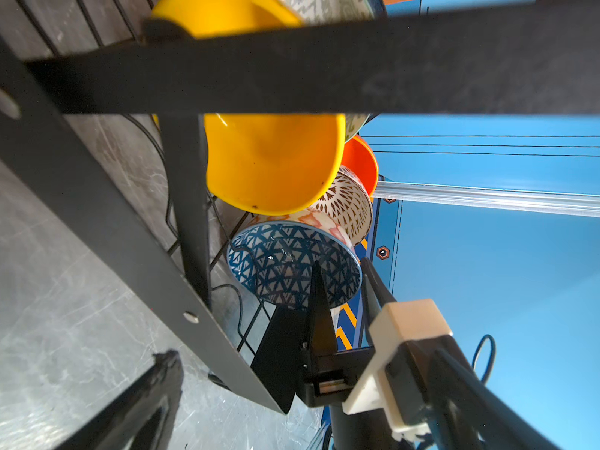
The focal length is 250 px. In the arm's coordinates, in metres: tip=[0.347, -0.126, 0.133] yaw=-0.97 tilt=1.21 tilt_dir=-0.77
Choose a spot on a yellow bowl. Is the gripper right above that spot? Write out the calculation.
Yellow bowl: at (267, 161)
Where the gripper would land: (91, 298)
Offset right in the image ≈ 0.077 m
Offset up in the image ≈ 0.064 m
Image right, in the arm's axes = (cos(yaw), sin(yaw)) = (cos(-0.97), sin(-0.97)) = (0.565, -0.825)
Image up, in the arm's axes = (-sin(yaw), cos(yaw)) = (0.825, 0.565)
Move = offset right × image right + offset up × image up = 0.077 × (0.565, -0.825) + 0.064 × (0.825, 0.565) = (0.096, -0.027) m
New position = tip + move = (0.347, -0.126) + (0.096, -0.027) = (0.443, -0.153) m
Length of the move = √(0.096² + (-0.027)²) = 0.100 m
Lined up (within 0.02 m)? 0.100 ≥ 0.02, so no
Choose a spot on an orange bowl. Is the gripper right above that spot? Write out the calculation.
Orange bowl: at (359, 158)
Where the gripper would land: (91, 298)
Offset right in the image ≈ 0.248 m
Offset up in the image ≈ 0.058 m
Image right, in the arm's axes = (cos(yaw), sin(yaw)) = (cos(-0.97), sin(-0.97)) = (0.565, -0.825)
Image up, in the arm's axes = (-sin(yaw), cos(yaw)) = (0.825, 0.565)
Move = offset right × image right + offset up × image up = 0.248 × (0.565, -0.825) + 0.058 × (0.825, 0.565) = (0.188, -0.172) m
New position = tip + move = (0.347, -0.126) + (0.188, -0.172) = (0.535, -0.298) m
Length of the move = √(0.188² + (-0.172)²) = 0.255 m
Lined up (within 0.02 m)? 0.255 ≥ 0.02, so no
